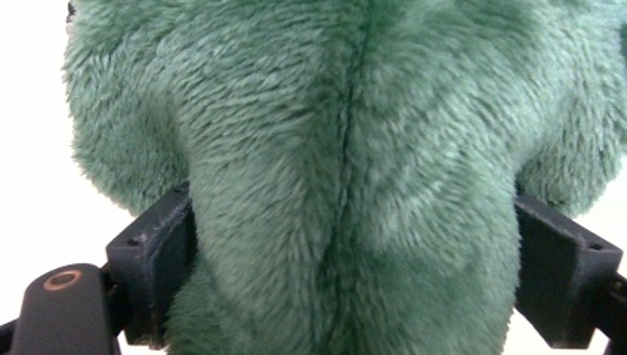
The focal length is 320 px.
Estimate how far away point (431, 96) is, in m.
0.070
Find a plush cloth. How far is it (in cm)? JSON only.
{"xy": [354, 120], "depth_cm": 7.2}
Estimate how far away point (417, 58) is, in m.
0.070
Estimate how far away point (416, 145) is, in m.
0.070
